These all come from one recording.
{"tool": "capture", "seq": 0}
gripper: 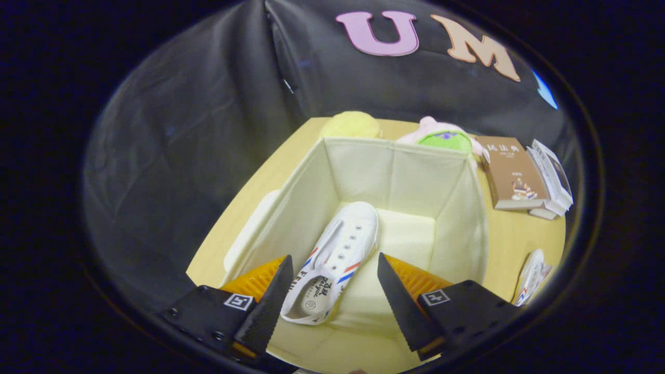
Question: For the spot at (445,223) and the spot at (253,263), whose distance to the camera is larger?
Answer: The spot at (445,223)

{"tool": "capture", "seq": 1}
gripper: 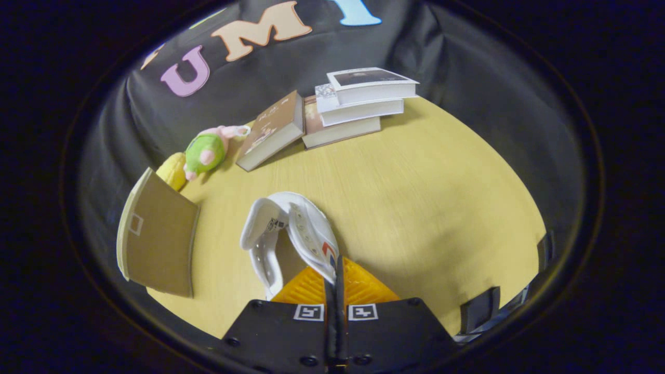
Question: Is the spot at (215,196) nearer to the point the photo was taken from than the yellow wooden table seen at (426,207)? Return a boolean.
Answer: False

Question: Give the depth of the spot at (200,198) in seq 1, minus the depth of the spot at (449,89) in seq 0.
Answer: -5.8 cm

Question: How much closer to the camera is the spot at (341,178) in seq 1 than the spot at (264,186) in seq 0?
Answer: 15.4 cm

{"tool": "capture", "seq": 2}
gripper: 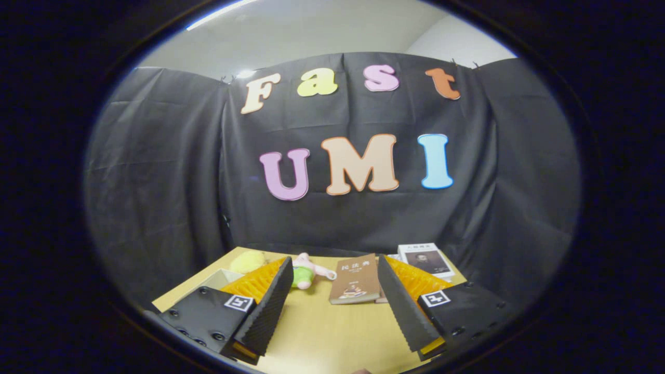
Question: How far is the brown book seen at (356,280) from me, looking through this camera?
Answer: 52.2 cm

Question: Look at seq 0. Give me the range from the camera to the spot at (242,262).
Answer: 13.1 cm

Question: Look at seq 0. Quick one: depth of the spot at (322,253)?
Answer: 23.0 cm

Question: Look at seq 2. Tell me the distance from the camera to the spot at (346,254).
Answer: 87.6 cm

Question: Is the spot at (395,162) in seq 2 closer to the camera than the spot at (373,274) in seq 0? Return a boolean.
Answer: False

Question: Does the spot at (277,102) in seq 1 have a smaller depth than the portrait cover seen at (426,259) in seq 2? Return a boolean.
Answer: True

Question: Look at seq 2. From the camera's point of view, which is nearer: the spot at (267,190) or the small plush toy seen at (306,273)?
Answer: The small plush toy seen at (306,273)

